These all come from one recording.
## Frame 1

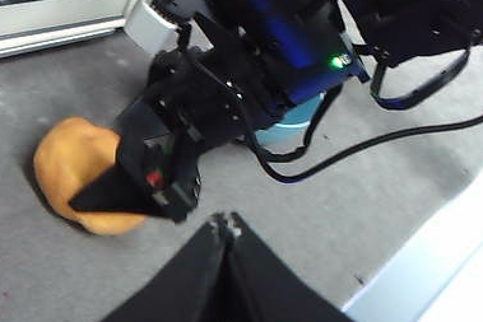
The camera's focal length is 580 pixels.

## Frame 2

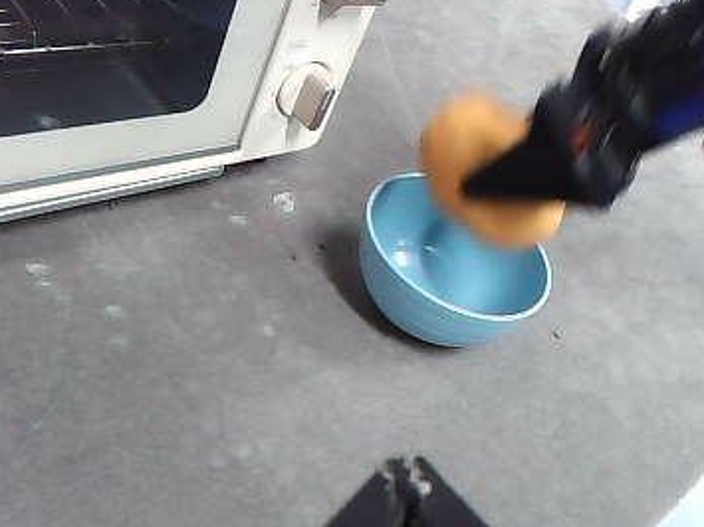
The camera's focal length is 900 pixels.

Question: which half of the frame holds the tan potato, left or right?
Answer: right

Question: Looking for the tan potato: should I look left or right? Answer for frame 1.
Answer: left

